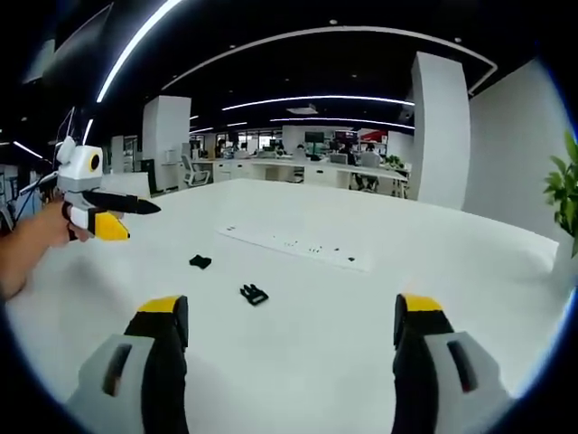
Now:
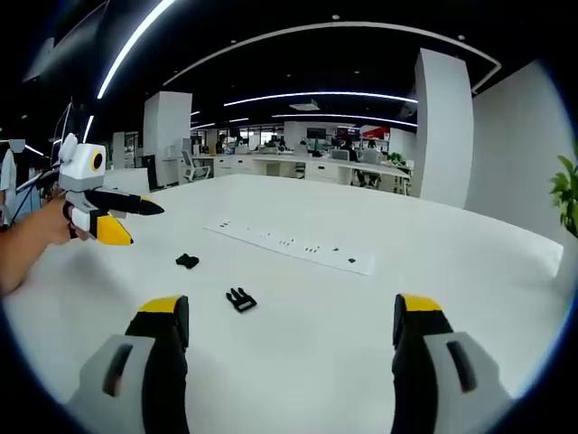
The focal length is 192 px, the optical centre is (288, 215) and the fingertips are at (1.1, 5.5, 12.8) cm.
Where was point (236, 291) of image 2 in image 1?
[249, 287]
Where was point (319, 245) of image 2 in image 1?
[321, 245]
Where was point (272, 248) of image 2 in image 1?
[278, 249]
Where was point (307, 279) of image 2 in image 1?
[312, 276]
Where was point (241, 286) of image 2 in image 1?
[253, 282]
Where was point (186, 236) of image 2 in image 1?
[195, 239]
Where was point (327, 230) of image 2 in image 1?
[328, 231]
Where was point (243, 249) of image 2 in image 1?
[251, 250]
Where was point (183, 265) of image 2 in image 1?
[197, 265]
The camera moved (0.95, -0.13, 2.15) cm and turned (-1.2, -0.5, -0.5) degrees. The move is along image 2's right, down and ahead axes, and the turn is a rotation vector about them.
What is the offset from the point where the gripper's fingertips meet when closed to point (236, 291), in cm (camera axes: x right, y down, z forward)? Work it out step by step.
Match in image 1: (249, 287)
Lens distortion: too large to triangulate
Depth: about 18.2 cm
Right of the camera: about -5.3 cm
Down from the camera: about 7.9 cm
From the fingertips = (right, down, depth) - fingertips = (-5.3, 7.9, 18.2) - (1.1, 5.5, 12.8) = (-6.4, 2.4, 5.4) cm
Between the fingers? no
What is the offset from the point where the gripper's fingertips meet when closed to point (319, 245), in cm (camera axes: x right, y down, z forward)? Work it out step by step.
Match in image 1: (321, 245)
Lens distortion: small
Without the rotation = (321, 245) rotated by (1.2, 0.5, 0.5) degrees = (322, 241)
Disparity in y = 241 - 245 = -4 px, too small to triangulate
Depth: about 28.2 cm
Right of the camera = (x - centre x) * depth / focal length = (319 - 288) * 28.2 / 192 = 4.6 cm
Down from the camera = (y - centre y) * depth / focal length = (245 - 215) * 28.2 / 192 = 4.4 cm
From the fingertips = (right, down, depth) - fingertips = (4.6, 4.4, 28.2) - (1.1, 5.5, 12.8) = (3.5, -1.1, 15.4) cm
Between the fingers? no
